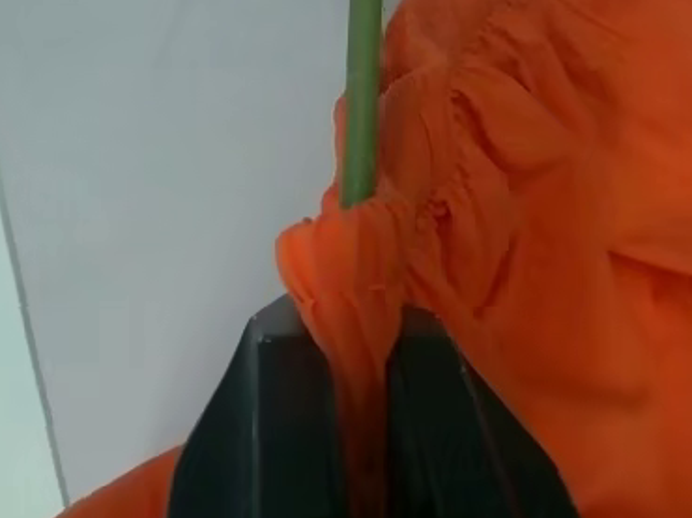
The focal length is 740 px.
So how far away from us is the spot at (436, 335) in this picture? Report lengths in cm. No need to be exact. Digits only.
7
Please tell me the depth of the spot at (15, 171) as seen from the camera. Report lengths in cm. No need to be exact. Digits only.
33
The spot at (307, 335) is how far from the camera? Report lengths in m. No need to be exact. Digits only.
0.07
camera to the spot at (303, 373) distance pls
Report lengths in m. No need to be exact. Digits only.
0.07
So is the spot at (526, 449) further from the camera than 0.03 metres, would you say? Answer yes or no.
yes
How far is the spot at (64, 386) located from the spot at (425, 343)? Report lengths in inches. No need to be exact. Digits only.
10
